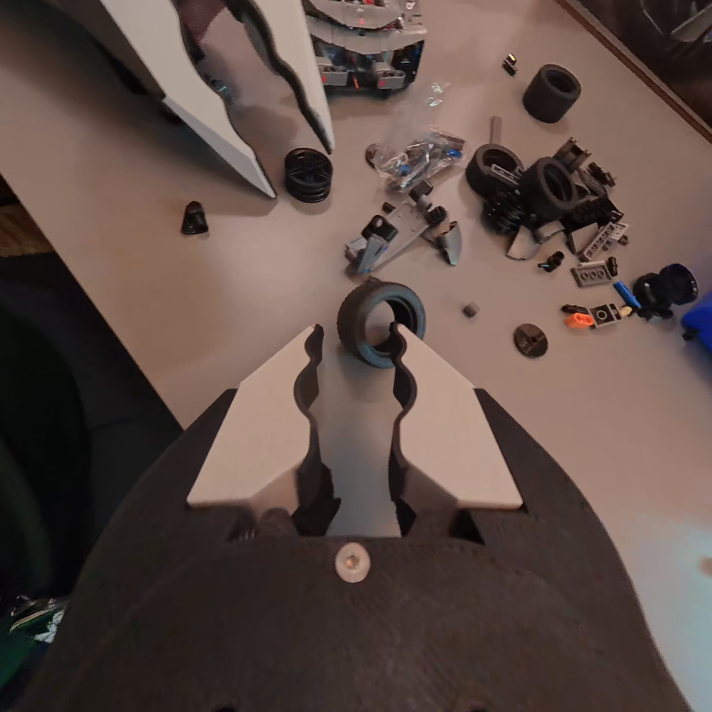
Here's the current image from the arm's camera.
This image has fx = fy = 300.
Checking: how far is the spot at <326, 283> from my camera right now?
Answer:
Measured from the camera, the spot at <326, 283> is 18.2 cm away.
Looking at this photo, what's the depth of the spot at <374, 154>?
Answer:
Measured from the camera, the spot at <374, 154> is 21.5 cm away.
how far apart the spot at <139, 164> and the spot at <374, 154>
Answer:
A straight line from the spot at <139, 164> to the spot at <374, 154> would be 15.1 cm long.
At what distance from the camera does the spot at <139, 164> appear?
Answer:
Along the camera's viewing axis, the spot at <139, 164> is 17.9 cm out.
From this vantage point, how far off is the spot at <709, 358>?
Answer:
The photo places the spot at <709, 358> at a depth of 23.0 cm.
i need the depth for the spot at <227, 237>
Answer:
The camera is separated from the spot at <227, 237> by 17.7 cm.
